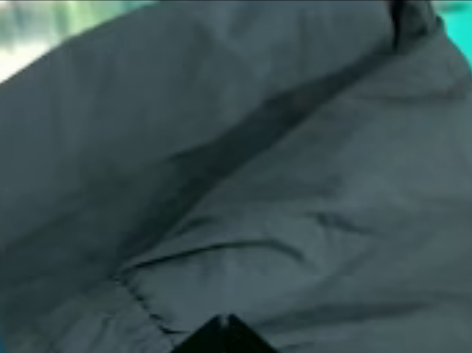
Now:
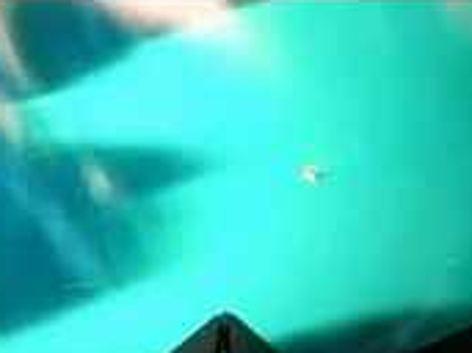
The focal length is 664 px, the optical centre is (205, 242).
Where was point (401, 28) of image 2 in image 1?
out of view
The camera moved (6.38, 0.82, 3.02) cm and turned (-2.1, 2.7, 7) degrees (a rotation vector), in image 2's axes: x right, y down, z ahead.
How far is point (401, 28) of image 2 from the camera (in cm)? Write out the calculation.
Same point in image 1: out of view, so can't triangulate
Depth ~ 34.5 cm
